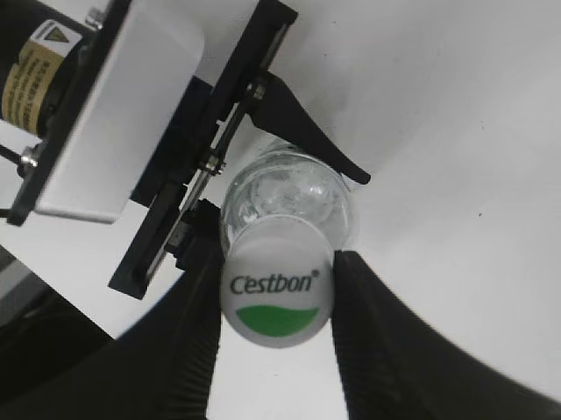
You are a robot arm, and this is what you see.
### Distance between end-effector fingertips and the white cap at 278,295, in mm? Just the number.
13

